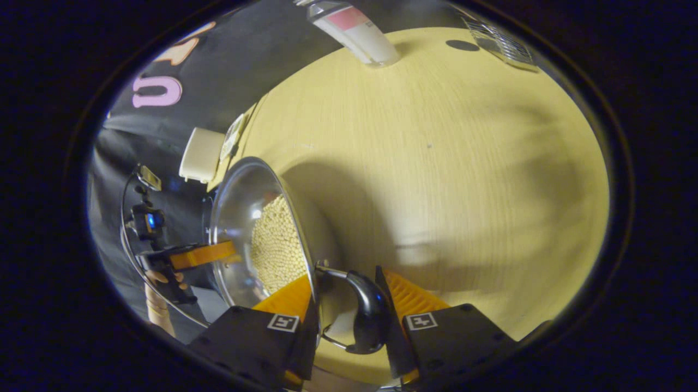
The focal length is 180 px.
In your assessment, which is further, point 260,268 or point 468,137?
point 260,268

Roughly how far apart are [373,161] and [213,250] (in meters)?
0.31

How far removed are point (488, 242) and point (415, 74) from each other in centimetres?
23.8

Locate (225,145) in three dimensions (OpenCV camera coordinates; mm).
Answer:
(-457, -231, 490)

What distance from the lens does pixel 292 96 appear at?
303 mm

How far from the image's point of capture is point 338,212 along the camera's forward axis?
19.8cm

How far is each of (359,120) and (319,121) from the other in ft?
0.24

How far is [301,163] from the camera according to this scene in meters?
0.24

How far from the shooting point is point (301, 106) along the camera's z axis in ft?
0.90

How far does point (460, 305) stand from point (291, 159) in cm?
28.6

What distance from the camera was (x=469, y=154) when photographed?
0.421 feet

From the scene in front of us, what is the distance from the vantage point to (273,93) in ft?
1.21

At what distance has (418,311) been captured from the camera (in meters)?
0.07

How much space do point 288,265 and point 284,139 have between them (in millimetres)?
240

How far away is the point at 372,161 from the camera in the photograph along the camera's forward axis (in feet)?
0.60

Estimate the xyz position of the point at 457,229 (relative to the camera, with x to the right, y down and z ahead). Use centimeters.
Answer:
(9.3, 2.9, 12.9)

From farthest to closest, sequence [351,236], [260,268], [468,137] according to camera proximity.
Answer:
[260,268], [351,236], [468,137]

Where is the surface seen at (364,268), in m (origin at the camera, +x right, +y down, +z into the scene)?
(0.015, 0.082, 0.172)

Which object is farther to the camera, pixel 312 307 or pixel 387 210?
pixel 387 210

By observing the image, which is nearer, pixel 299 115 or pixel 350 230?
pixel 350 230

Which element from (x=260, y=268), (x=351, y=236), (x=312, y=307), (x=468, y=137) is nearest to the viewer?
(x=312, y=307)

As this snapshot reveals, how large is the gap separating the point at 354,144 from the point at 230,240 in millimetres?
292

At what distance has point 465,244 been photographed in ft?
0.40
